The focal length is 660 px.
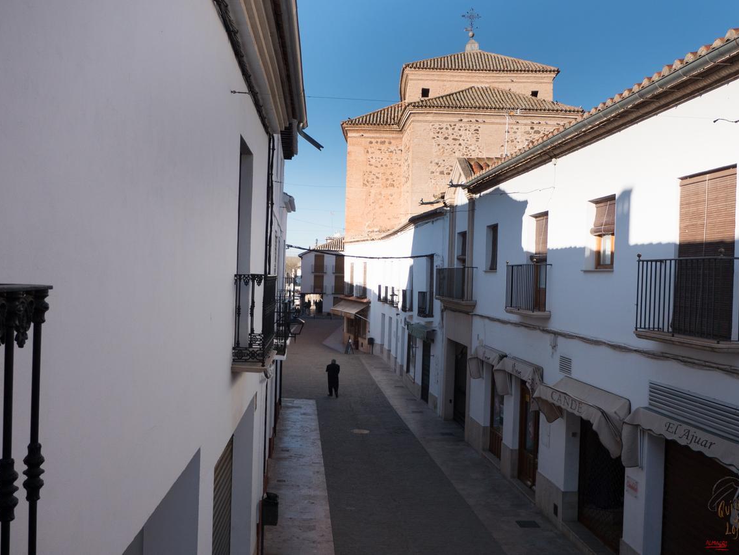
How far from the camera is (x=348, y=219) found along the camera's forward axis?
133 feet

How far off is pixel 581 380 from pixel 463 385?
9285 millimetres

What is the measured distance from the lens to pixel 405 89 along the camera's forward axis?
3719 centimetres

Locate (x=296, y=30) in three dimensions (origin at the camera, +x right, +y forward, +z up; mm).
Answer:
(-668, 6046, 2260)

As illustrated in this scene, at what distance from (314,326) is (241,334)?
4328 centimetres

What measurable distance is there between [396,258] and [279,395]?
10.2 meters

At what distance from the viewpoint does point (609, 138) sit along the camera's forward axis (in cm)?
995

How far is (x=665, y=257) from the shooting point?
8394 mm

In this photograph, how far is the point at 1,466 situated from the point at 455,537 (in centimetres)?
1056

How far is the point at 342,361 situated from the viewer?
33.1m

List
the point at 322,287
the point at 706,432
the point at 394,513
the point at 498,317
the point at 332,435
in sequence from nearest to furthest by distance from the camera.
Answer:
1. the point at 706,432
2. the point at 394,513
3. the point at 498,317
4. the point at 332,435
5. the point at 322,287

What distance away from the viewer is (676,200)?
8.21m

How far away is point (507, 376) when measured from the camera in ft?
45.4

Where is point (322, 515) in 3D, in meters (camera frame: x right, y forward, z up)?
(-0.84, 11.79, -4.25)

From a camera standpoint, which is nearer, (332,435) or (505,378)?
(505,378)

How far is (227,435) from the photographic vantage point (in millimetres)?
6096

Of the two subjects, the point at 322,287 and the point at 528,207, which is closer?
the point at 528,207

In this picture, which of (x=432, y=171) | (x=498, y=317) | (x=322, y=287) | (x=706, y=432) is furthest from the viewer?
(x=322, y=287)

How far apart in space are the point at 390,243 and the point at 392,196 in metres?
7.92

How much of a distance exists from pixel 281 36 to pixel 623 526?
7825 millimetres

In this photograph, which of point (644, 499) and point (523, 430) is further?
point (523, 430)

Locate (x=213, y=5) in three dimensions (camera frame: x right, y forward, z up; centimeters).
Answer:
(-104, 438, 181)

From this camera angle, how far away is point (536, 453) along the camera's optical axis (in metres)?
12.7
